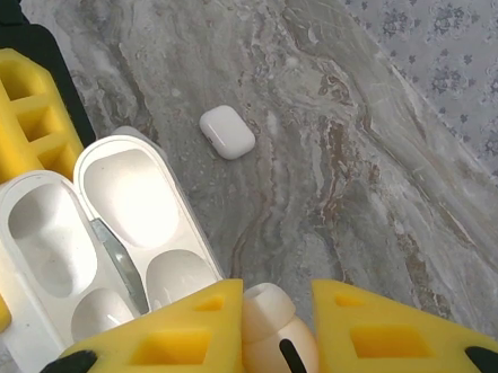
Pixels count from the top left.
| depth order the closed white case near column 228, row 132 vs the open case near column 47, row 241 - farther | The closed white case. |
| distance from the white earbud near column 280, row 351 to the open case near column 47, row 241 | 0.058 meters. |
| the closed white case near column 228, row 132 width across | 0.059 meters. |
